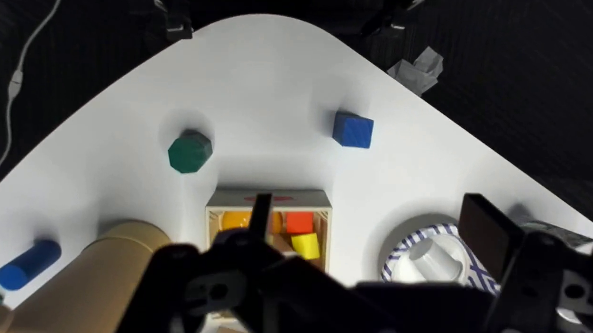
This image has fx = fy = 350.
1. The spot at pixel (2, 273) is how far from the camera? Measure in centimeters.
Estimated at 36.2 centimeters.
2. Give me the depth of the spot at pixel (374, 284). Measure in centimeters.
9.8 centimeters.
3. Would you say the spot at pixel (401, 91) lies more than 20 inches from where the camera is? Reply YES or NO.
NO.
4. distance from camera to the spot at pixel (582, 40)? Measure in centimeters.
Roughly 125.1 centimeters from the viewpoint.
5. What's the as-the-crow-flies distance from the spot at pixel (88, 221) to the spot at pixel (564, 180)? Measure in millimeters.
roughly 1627 millimeters
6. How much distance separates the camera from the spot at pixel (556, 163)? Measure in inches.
I'd estimate 53.2 inches.
